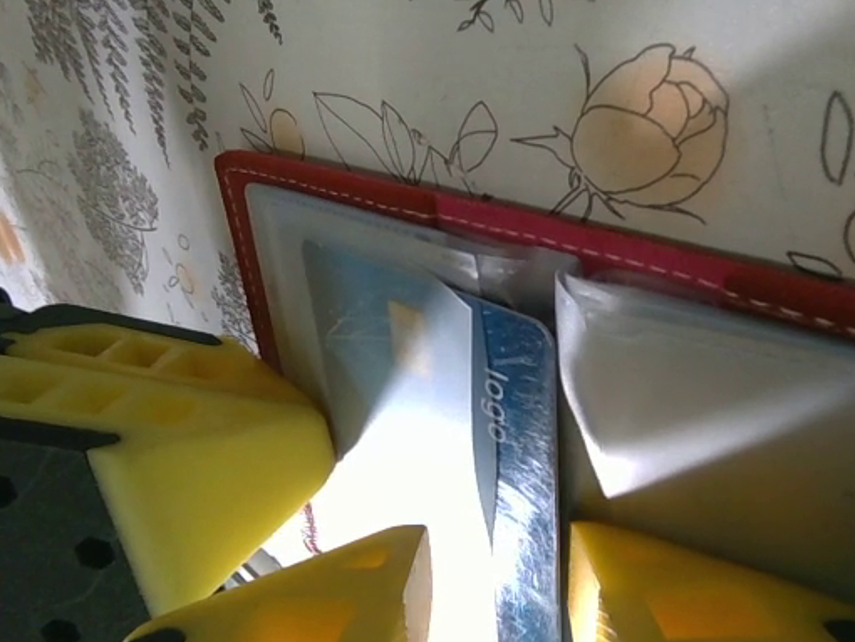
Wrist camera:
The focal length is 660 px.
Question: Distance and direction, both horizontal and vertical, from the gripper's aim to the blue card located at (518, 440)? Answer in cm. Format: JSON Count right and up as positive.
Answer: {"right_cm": 0.3, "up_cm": 1.3}

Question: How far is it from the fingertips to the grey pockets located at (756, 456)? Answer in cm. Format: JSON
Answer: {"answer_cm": 4.0}

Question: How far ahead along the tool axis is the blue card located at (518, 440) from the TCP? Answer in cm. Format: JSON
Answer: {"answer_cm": 0.9}

